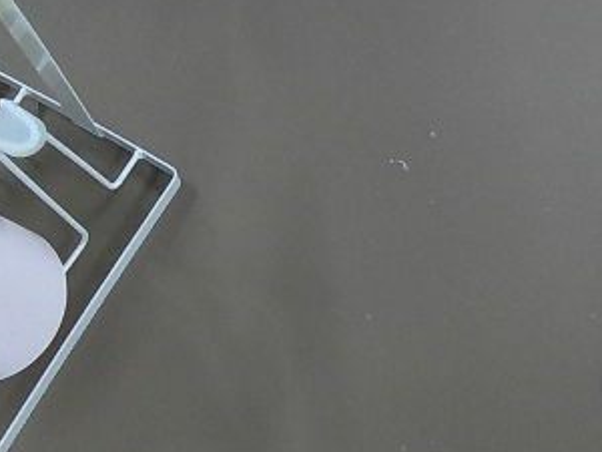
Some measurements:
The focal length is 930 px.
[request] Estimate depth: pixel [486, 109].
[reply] approx. 0.547 m
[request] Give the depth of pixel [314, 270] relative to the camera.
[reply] approx. 0.522 m
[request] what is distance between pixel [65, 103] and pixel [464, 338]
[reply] approx. 0.252 m
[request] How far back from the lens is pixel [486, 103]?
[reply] approx. 0.548 m
